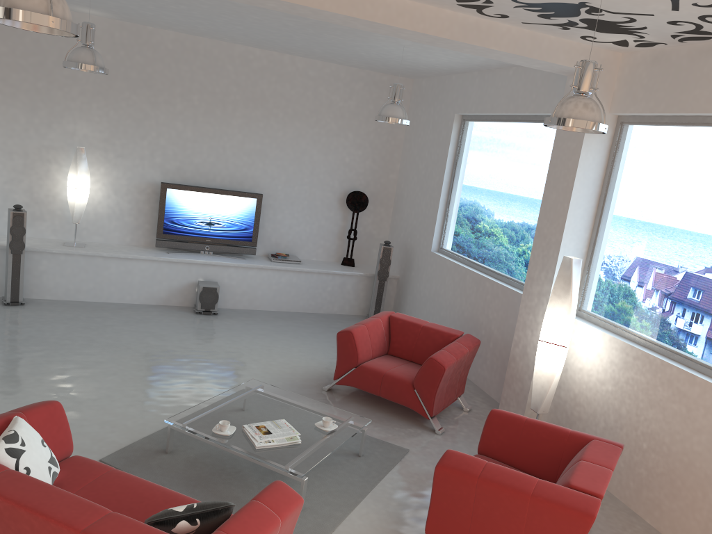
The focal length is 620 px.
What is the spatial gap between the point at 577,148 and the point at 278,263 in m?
4.60

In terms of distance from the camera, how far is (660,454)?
4546 millimetres

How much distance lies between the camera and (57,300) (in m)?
7.65

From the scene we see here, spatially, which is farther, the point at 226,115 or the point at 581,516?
the point at 226,115

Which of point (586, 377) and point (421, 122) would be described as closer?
point (586, 377)

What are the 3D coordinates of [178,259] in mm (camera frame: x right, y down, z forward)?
(-2308, -104, 8010)

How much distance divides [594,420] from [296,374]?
115 inches

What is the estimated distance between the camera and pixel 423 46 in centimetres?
629

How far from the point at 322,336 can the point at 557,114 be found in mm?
4751

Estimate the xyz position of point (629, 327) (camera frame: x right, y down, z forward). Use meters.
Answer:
(2.25, 0.50, 5.07)

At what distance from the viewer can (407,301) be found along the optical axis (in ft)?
28.8

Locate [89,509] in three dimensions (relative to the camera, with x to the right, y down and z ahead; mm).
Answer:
(-1135, 1032, 2626)

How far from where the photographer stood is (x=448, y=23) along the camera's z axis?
4.66 m

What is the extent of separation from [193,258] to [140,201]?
1.09 meters

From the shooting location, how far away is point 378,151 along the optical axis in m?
9.24

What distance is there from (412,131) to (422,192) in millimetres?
1059

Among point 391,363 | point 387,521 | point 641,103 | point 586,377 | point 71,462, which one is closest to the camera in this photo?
point 71,462

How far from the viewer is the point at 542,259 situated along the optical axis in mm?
5683

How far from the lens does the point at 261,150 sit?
28.4 ft

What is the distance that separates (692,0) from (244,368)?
16.2 ft

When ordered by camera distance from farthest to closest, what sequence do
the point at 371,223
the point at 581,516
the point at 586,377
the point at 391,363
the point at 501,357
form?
the point at 371,223 → the point at 501,357 → the point at 391,363 → the point at 586,377 → the point at 581,516

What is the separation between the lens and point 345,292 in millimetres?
8929

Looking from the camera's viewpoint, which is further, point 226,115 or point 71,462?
point 226,115
